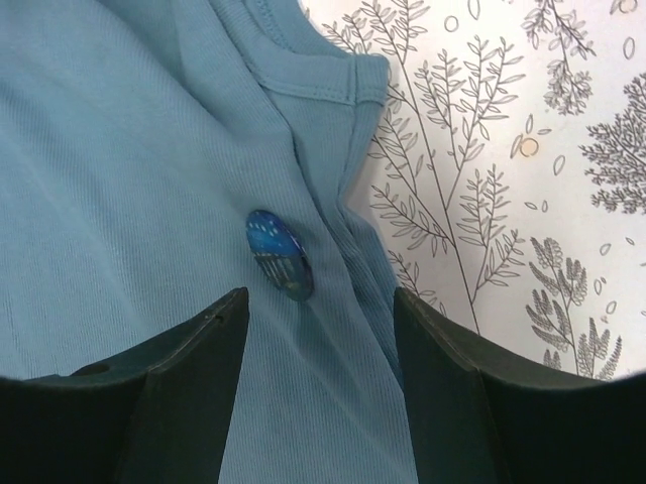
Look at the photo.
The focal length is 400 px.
Taken left-right from the claw, the garment located at 159,120 is located 0.072 m left.
Depth-wise, along the approach, the small blue disc lies in front of the fingers by 0.024 m.
The small blue disc lies to the gripper's left.
The along-axis distance from the fingertips to the garment located at 159,120 works out to 0.076 m.
